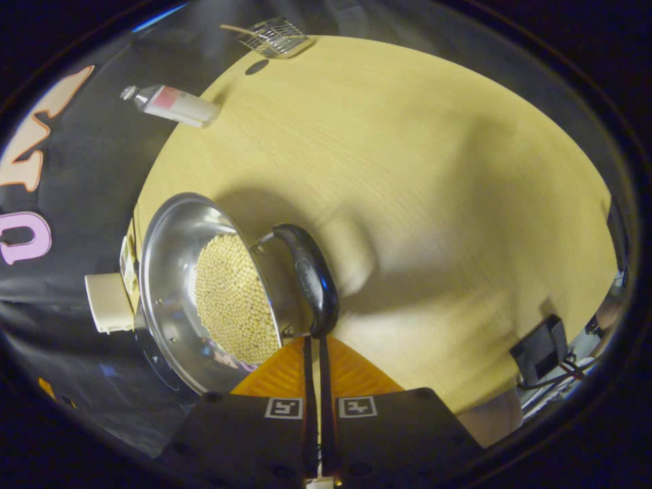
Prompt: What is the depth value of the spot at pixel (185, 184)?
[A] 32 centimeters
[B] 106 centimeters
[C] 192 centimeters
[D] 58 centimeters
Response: A

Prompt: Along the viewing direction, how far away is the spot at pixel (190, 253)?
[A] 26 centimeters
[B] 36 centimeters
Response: A

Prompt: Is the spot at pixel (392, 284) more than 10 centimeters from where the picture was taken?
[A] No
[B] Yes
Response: B

